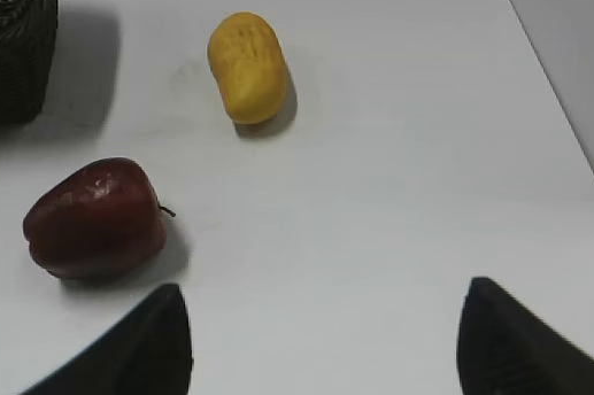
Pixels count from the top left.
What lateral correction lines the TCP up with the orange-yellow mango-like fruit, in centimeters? Left by 6 cm
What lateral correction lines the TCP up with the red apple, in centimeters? Left by 14 cm
